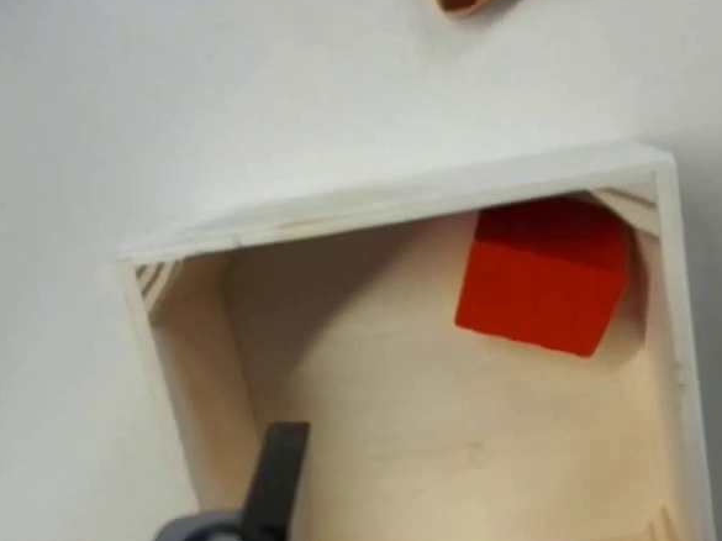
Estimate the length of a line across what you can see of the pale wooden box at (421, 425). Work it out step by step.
Actual size: about 13.0 cm
Opposite edges: (168, 455), (698, 393)
Apparent size = sqrt((698 - 168)^2 + (455 - 393)^2) = 534 px
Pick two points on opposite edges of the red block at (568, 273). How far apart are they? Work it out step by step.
Actual size: about 4.0 cm
Opposite edges: (471, 250), (625, 287)
Apparent size = sqrt((625 - 471)^2 + (287 - 250)^2) = 158 px
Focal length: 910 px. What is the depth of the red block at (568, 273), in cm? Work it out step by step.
Distance = focal length * actual size / apparent size = 910 * 4.0 / 158 = 23.0 cm
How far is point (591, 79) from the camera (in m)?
0.250
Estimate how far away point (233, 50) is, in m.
0.261
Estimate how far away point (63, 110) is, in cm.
27.4
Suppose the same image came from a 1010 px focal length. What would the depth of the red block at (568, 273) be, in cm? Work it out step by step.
Distance = focal length * actual size / apparent size = 1010 * 4.0 / 158 = 25.6 cm
